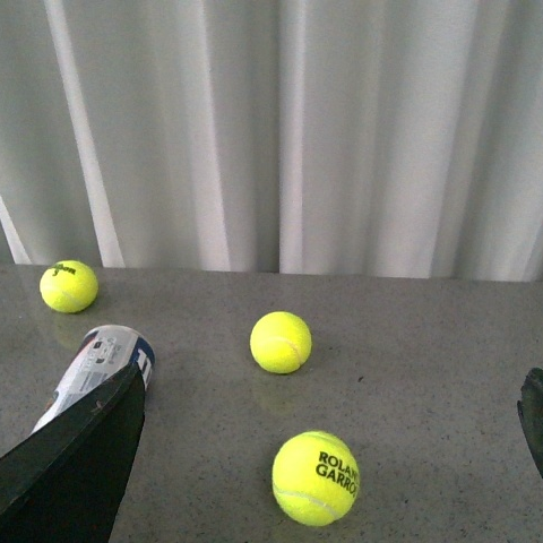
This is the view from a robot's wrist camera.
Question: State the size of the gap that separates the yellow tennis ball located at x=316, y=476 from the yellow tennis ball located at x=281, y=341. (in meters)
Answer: 0.13 m

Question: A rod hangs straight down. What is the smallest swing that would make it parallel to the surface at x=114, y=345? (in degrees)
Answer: 80°

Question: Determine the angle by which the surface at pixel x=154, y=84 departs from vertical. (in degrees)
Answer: 8°

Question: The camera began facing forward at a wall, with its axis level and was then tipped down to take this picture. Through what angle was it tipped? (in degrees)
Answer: 28°

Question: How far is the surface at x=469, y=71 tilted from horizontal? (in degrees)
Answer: 89°

